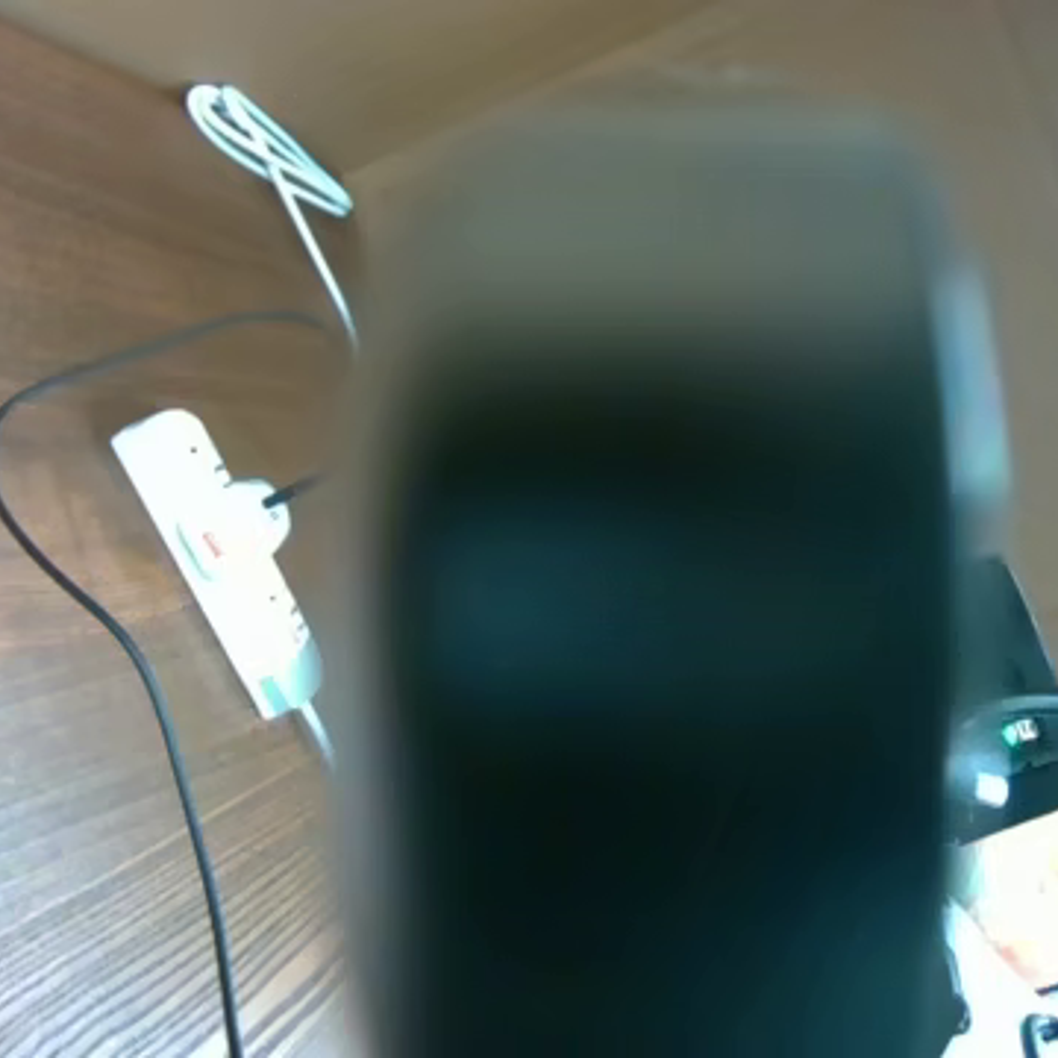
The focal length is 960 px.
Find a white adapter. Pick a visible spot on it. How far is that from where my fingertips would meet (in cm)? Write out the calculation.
Where the fingertips would meet: pixel (664, 868), depth: about 9.5 cm
White adapter: pixel (218, 530), depth: about 55.4 cm
Forward = object depth - fingertip depth = 55.4 - 9.5 = 45.9 cm
Right of the fingertips: about -26.5 cm
Down from the fingertips: about -3.4 cm
Total distance = sqrt(forward^2 + right^2 + down^2) = sqrt(45.9^2 + (-26.5)^2 + (-3.4)^2) = 53.1 cm
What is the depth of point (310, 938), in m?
0.591
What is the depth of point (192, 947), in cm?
50.5
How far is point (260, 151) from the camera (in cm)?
79.5
